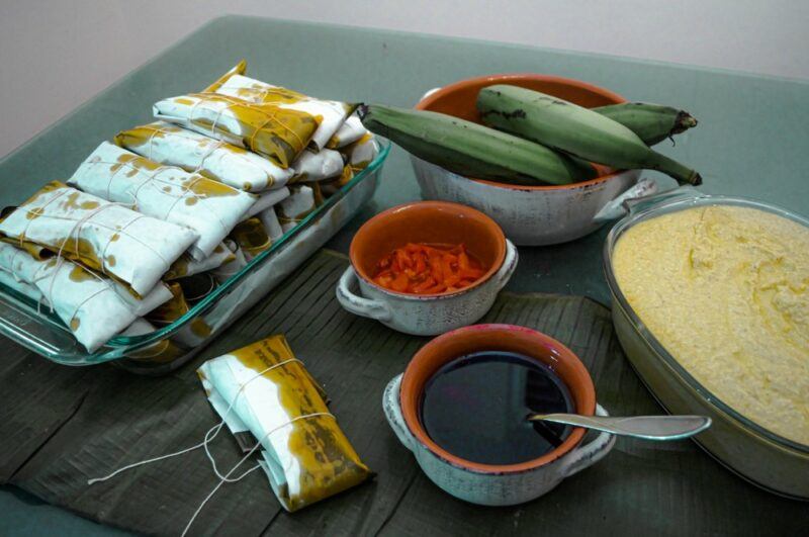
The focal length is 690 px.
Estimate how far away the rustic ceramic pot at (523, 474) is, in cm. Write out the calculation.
Opposite edges: (418, 464), (583, 363)
Actual span ≈ 15.5 cm
Span in pixels = √((583 − 418)² + (464 − 363)²) = 193 px
Depth = focal length × actual span / span in pixels = 690 × 15.5 / 193 = 55.4 cm
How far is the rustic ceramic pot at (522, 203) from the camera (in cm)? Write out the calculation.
Opposite edges: (416, 182), (655, 182)
Actual span ≈ 26.4 cm
Span in pixels = 655 − 416 = 239 px
Depth = focal length × actual span / span in pixels = 690 × 26.4 / 239 = 76.2 cm
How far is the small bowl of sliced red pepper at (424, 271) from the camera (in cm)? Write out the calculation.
Opposite edges: (345, 269), (516, 268)
Actual span ≈ 17.9 cm
Span in pixels = √((516 − 345)² + (269 − 268)²) = 171 px
Depth = focal length × actual span / span in pixels = 690 × 17.9 / 171 = 72.2 cm
